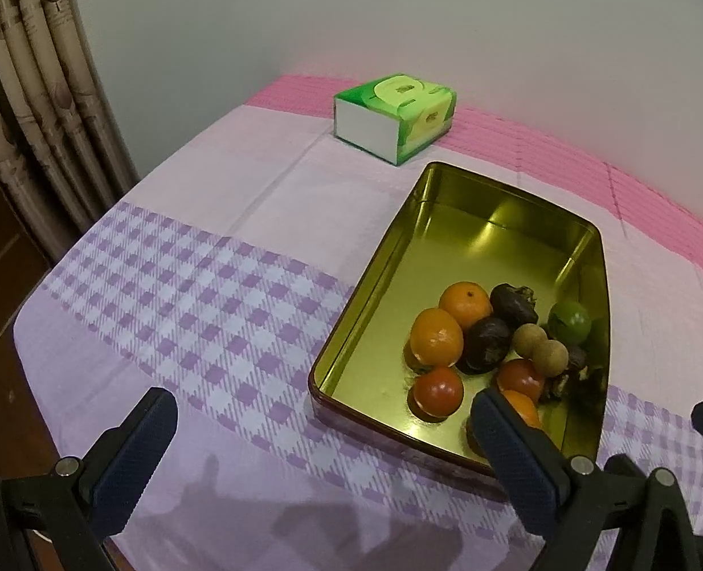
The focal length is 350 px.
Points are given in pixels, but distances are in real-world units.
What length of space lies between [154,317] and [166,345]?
31mm

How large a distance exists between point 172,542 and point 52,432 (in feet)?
0.441

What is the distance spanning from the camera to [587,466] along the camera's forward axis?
65 millimetres

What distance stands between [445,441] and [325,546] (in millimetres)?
98

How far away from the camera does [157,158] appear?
0.899 m

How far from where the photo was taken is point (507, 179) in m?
0.374

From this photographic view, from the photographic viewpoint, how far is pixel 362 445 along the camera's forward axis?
7.89 inches

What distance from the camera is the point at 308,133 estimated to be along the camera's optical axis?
0.414 meters

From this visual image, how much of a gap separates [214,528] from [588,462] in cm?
20.0

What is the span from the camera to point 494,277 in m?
0.281

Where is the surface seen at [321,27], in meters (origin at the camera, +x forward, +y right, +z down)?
(0.464, -0.040, -0.426)

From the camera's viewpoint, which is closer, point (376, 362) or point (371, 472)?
point (371, 472)

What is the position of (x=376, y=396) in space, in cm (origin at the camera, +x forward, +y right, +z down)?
(21.9, 1.7, 7.1)

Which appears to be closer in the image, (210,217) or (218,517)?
(218,517)

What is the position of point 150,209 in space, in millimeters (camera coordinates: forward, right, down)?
(326, -214, -83)

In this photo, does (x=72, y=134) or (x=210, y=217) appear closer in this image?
(x=210, y=217)

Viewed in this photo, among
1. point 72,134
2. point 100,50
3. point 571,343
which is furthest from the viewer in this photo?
point 72,134

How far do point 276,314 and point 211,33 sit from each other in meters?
0.630

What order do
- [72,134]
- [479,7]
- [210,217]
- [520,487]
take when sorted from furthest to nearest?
[72,134] > [479,7] > [210,217] > [520,487]

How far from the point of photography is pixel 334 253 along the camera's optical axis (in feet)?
0.954

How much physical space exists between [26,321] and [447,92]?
54.5 cm

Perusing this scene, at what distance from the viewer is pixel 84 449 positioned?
179mm

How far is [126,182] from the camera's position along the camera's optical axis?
97.5cm
